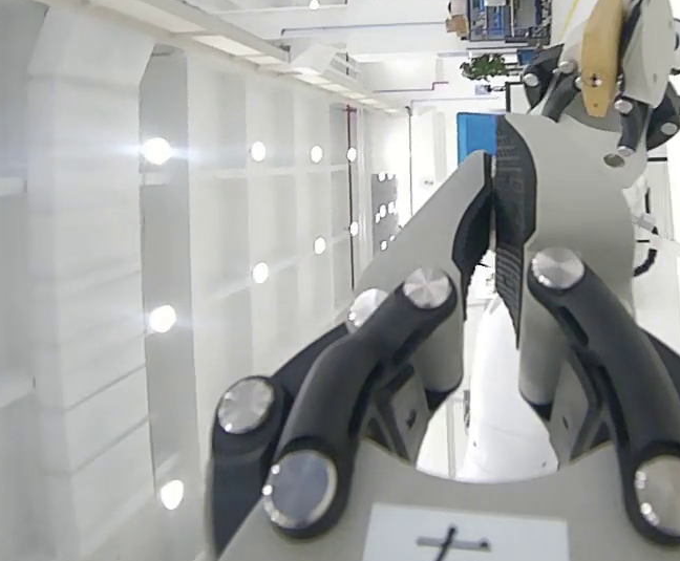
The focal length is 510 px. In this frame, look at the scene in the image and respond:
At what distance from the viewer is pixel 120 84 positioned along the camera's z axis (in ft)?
11.963

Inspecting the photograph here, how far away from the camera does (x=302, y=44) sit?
4921 millimetres

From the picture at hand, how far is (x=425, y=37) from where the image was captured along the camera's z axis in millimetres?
4742

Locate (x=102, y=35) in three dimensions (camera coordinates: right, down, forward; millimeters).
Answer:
(-1604, -1621, 3436)

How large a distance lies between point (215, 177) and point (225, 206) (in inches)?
11.47

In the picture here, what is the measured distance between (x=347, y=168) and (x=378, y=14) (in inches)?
84.32

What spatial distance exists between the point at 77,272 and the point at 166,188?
1029mm

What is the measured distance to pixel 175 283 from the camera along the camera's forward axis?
4.560 m

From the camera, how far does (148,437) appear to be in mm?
4399

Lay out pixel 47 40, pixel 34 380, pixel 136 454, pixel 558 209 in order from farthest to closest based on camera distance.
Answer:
pixel 136 454 → pixel 34 380 → pixel 47 40 → pixel 558 209

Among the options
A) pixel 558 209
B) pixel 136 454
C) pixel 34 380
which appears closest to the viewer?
pixel 558 209

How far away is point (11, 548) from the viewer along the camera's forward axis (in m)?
3.599

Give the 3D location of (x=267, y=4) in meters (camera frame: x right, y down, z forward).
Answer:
(-0.801, -2.738, 4.857)

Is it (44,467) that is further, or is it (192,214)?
(192,214)

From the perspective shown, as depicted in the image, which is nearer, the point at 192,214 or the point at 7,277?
the point at 7,277

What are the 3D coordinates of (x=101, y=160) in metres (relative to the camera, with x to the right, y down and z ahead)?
(-1.595, -0.815, 3.672)

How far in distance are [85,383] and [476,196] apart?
412.6 cm

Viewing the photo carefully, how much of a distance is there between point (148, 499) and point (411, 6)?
4.692m

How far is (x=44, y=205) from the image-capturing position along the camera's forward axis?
342.4cm

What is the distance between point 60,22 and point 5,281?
1568mm

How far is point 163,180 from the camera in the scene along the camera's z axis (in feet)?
14.376

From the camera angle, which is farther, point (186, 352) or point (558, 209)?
point (186, 352)

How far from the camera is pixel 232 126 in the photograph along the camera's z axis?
4.788 meters
